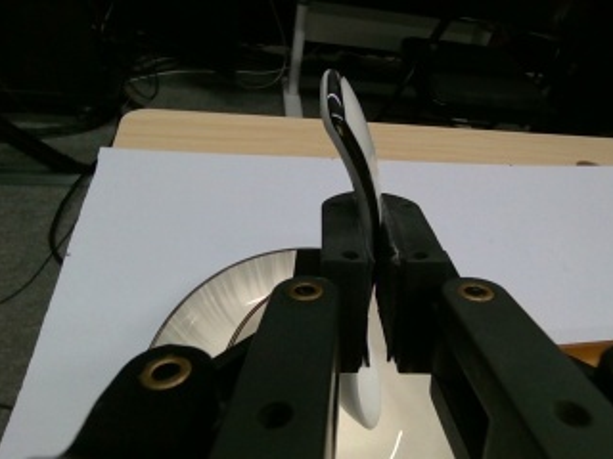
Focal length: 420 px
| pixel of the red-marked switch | red-marked switch not found |
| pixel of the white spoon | x=353, y=144 |
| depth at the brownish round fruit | brownish round fruit not visible |
